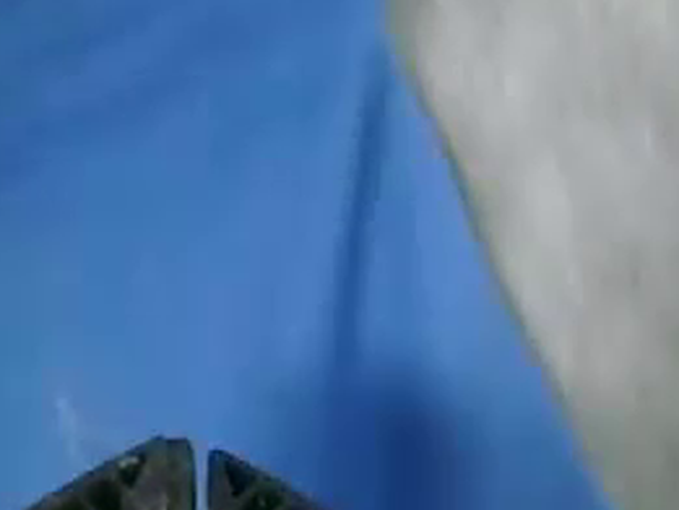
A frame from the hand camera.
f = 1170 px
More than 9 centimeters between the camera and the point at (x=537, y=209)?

Yes.

